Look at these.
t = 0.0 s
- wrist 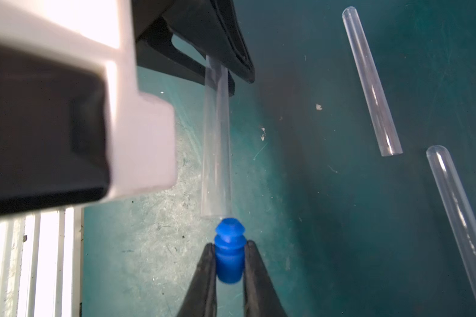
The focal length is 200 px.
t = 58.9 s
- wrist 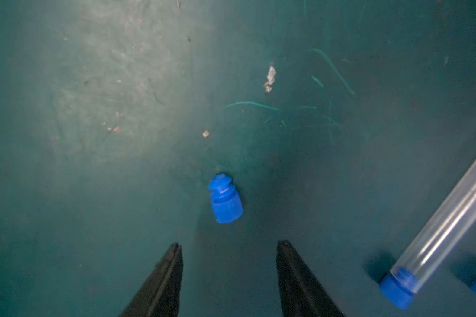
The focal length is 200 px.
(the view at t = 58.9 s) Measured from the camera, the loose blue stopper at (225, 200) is 108 mm away.
